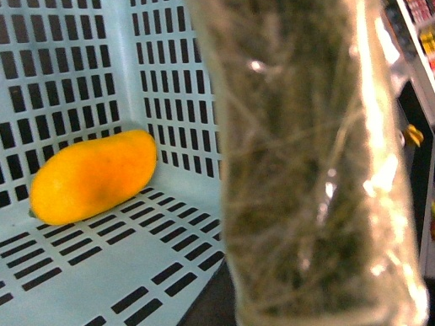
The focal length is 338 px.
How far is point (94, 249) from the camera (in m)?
0.26
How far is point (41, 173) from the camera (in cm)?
26.5
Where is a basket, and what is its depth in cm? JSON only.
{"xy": [58, 48], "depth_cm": 29.7}
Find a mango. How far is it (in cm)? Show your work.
Position in the image: (92, 175)
Edge pixels: (29, 197), (156, 157)
Apparent size = √((156 - 29)² + (197 - 157)²) = 133 px
Real size ≈ 11.2 cm
Depth = focal length · real size / apparent size = 338 · 11.2 / 133 = 28.5 cm
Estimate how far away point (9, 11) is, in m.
0.27
